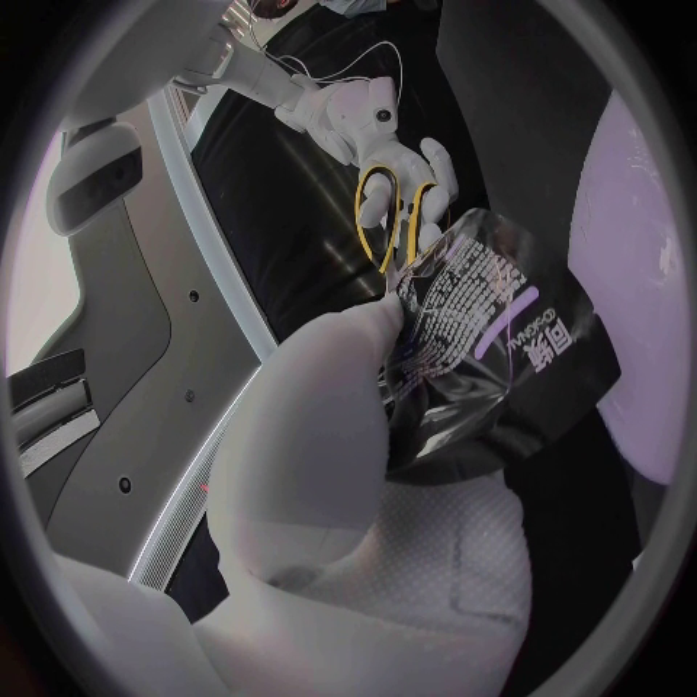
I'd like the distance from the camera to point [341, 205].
The camera is 1.013 m from point [341, 205].
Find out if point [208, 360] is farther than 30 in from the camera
yes
